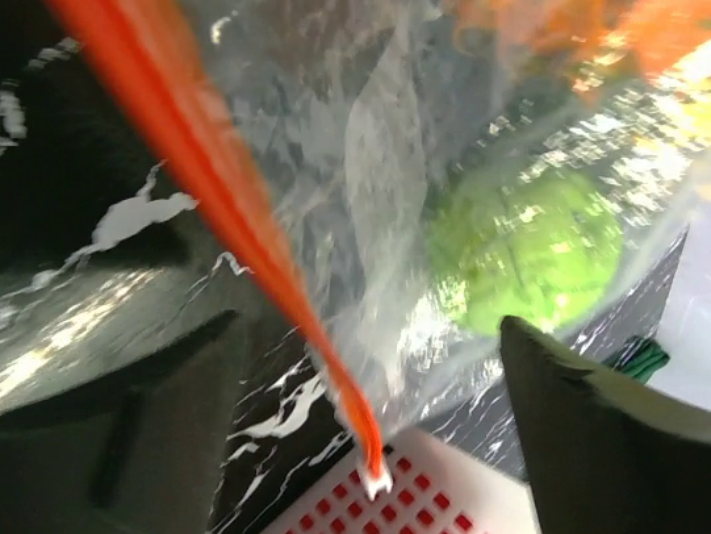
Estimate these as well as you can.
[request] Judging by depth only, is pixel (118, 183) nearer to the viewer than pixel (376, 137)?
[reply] Yes
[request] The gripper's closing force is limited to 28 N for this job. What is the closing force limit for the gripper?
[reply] 28 N
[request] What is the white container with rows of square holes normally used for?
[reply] It is normally used for holding or storing things.
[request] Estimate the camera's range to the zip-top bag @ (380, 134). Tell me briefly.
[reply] From the lens, the zip-top bag @ (380, 134) is about 17.9 cm away.
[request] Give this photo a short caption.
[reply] Gripper above a clear plastic bag
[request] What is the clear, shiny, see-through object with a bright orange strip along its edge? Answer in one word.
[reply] Bag
